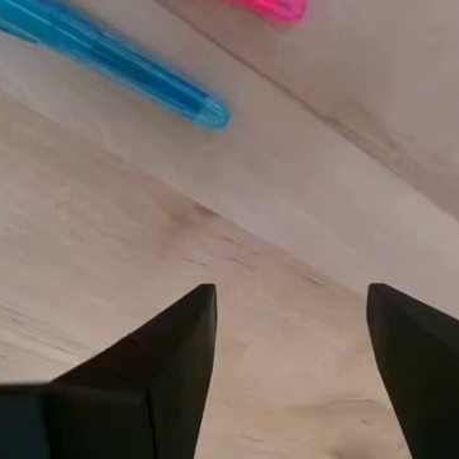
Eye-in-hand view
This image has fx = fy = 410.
How much up or down, in end-effector terms, separates the jaws' aim from the light blue marker?
In the end effector frame, the vertical misalignment between the approach axis and the light blue marker is 65 mm up.

Left of the end effector or right of it, where's the light blue marker?
With the gripper as reference, the light blue marker sits to the left.

How far is the light blue marker in front of your fingers, counting only the direction they point?
Only counting the approach direction, the light blue marker is forward of the fingertip plane by 24 mm.

